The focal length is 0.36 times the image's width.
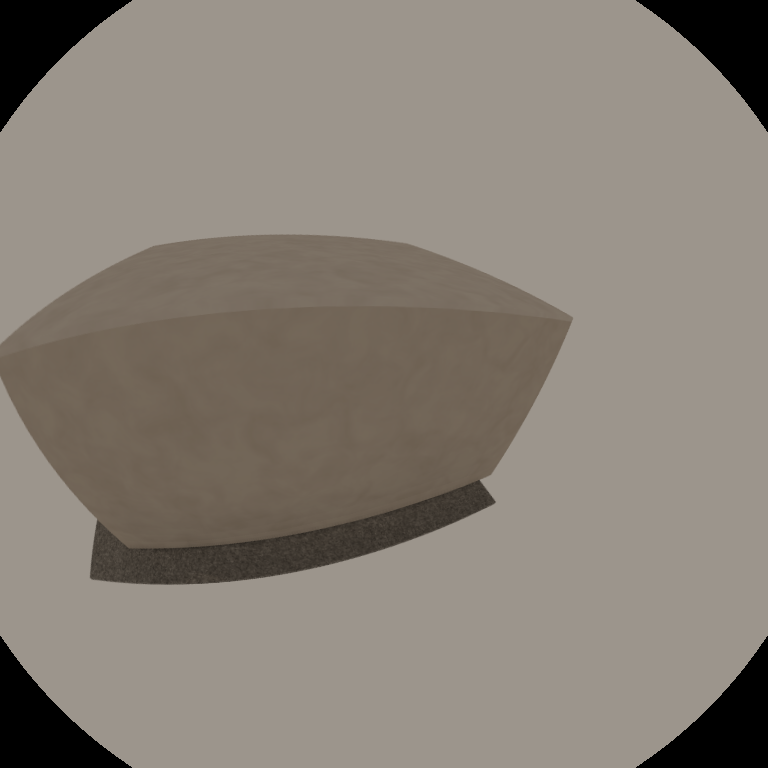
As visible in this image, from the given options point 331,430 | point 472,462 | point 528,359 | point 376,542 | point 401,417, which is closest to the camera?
point 331,430

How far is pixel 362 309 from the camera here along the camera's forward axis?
155.2 centimetres

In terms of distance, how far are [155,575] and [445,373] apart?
3750 mm

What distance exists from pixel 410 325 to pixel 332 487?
166.1 centimetres

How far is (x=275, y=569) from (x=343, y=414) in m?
2.009

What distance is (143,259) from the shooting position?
2271 mm

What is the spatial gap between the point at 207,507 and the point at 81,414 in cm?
137.5

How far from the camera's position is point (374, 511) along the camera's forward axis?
3.090 meters

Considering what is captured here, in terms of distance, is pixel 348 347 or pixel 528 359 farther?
pixel 528 359

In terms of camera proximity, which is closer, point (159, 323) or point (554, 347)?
point (159, 323)

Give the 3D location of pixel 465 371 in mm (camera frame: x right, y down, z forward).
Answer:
(679, -104, 2235)

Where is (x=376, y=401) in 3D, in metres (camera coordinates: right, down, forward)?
(-0.055, 0.128, 2.024)

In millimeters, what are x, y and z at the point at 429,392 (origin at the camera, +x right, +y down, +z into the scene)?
(366, 68, 2202)

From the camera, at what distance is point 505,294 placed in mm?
2498

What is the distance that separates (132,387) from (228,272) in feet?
3.534

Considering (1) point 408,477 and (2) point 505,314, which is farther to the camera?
(1) point 408,477

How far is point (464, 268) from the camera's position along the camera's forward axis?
352.2cm

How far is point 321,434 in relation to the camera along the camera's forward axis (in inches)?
78.67

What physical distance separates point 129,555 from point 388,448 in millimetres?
3413

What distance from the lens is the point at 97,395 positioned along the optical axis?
3.465ft

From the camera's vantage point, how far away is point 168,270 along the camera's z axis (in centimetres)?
175.9

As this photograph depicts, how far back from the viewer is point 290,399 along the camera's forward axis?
1710mm

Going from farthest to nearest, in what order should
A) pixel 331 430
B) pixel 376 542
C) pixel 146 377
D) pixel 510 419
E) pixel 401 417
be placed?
pixel 510 419 → pixel 376 542 → pixel 401 417 → pixel 331 430 → pixel 146 377
